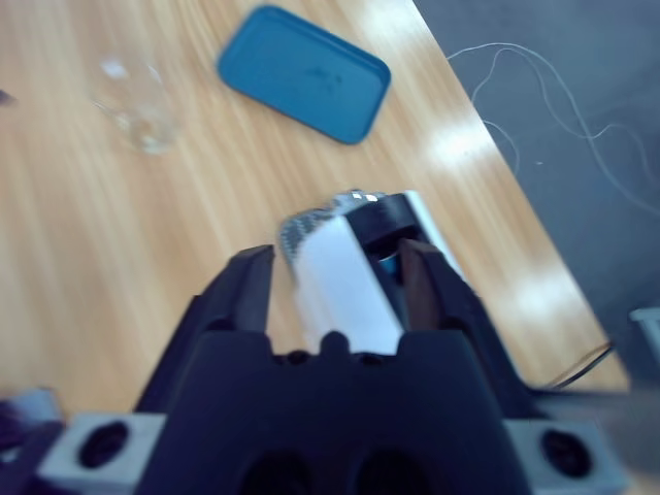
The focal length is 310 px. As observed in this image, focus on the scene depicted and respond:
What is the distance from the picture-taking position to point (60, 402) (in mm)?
314

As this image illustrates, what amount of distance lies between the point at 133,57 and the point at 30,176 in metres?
0.210

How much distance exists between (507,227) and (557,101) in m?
1.766

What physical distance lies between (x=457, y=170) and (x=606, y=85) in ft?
7.268

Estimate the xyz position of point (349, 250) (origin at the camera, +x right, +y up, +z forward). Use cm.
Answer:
(0.7, 0.7, 19.3)

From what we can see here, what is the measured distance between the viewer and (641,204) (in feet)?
5.407

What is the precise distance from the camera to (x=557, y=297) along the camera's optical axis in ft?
1.544

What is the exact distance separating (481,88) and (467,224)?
1510 mm

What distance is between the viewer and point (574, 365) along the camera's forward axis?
447 millimetres

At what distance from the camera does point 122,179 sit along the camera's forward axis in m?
0.379

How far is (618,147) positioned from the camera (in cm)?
171.8

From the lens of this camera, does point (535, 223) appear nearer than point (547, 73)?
Yes

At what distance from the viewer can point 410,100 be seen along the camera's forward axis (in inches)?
19.78

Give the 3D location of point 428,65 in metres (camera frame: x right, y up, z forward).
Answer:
(0.156, 0.339, 0.527)

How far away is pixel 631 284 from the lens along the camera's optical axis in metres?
1.493

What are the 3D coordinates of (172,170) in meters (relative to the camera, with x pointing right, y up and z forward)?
(-0.214, 0.118, 0.395)

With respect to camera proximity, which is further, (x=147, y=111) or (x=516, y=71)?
(x=516, y=71)

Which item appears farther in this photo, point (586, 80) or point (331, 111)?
point (586, 80)

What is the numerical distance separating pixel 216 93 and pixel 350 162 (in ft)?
0.697

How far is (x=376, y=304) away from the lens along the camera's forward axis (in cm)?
18.8

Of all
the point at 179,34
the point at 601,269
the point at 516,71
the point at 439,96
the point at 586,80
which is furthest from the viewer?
the point at 586,80

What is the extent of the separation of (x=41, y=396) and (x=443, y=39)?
2052 millimetres

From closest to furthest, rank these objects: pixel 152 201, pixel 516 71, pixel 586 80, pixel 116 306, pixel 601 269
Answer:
1. pixel 116 306
2. pixel 152 201
3. pixel 601 269
4. pixel 516 71
5. pixel 586 80
